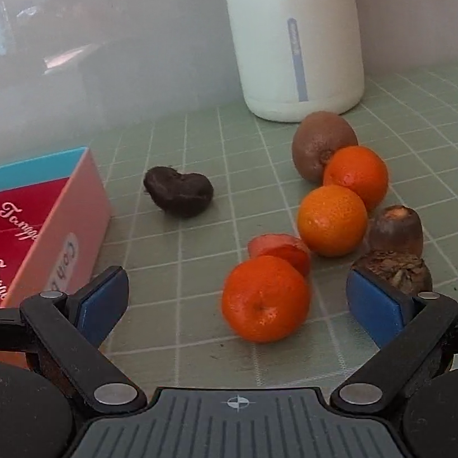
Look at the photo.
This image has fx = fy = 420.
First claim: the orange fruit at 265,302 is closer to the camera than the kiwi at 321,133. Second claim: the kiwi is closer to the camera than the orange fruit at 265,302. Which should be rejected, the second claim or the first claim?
the second claim
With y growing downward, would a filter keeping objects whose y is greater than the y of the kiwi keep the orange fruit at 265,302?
yes
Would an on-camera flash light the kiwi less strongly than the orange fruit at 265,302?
yes
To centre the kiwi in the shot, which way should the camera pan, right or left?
right
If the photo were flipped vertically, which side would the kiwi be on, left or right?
right
